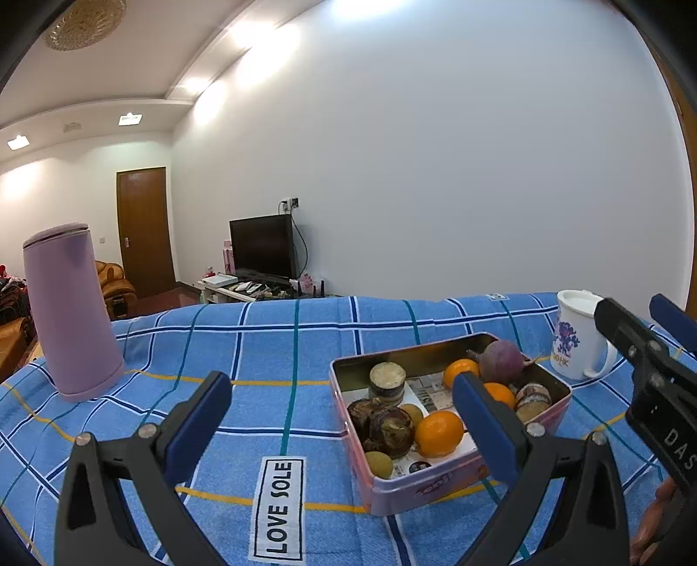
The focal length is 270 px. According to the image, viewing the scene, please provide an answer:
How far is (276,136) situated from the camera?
5.730 ft

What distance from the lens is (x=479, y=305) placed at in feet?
1.167

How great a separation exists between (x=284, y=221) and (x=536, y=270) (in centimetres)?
151.3

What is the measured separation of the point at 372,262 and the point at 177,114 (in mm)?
3842

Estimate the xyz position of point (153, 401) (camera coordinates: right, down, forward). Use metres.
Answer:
(-0.221, 0.122, 0.240)

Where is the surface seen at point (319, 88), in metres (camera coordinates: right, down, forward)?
(-0.149, -1.423, 1.391)

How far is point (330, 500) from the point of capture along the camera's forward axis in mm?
149

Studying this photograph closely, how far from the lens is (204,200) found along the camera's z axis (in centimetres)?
270.2

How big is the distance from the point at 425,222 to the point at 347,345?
1.102 m

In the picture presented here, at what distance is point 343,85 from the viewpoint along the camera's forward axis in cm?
127.9

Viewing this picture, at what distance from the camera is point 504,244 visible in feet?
3.364

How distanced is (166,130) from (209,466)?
5070 mm

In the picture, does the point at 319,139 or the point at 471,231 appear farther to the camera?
the point at 319,139

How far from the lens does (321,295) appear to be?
1574 millimetres

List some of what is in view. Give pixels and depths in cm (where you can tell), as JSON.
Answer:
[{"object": "flask", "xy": [72, 314]}, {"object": "cloth", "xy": [270, 344], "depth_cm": 33.3}]

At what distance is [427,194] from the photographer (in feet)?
3.950

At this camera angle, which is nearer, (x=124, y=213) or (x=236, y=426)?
(x=236, y=426)

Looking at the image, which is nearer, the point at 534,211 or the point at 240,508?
the point at 240,508
